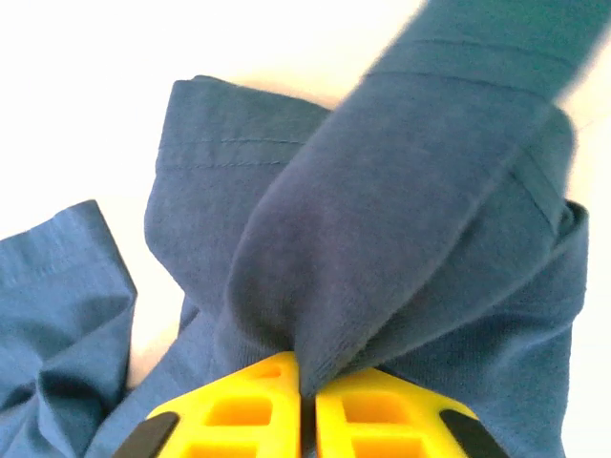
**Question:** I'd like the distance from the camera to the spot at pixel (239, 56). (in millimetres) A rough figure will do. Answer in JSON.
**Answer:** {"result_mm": 111}

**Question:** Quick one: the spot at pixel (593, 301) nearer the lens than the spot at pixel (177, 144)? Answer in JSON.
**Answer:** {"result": true}

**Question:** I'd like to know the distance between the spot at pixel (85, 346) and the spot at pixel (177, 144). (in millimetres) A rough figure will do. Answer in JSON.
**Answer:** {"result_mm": 117}

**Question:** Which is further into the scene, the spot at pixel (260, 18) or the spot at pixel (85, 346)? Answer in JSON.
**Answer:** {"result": "spot at pixel (85, 346)"}

